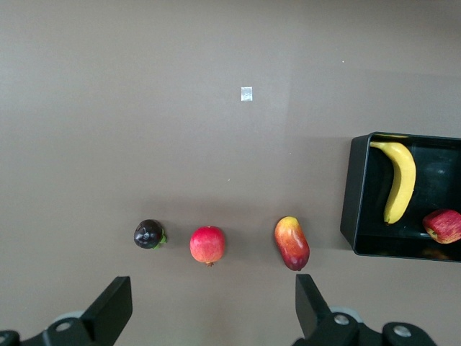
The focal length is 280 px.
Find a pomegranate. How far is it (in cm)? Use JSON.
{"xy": [207, 246], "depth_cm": 58.3}
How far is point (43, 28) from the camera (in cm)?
58.8
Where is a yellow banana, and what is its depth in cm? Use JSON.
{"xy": [398, 178], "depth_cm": 59.7}
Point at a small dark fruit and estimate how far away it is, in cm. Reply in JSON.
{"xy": [149, 233], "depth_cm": 59.2}
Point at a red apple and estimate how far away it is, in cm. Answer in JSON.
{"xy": [444, 226], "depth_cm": 58.4}
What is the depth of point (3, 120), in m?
0.616
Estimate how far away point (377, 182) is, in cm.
62.5
